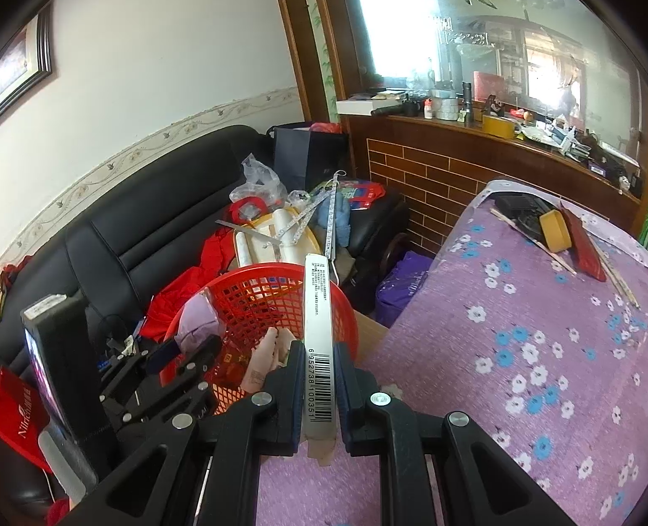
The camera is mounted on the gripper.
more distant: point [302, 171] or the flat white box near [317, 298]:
Point [302, 171]
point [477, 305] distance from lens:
254 mm
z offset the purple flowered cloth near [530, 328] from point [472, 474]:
181 mm
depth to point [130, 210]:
757 mm
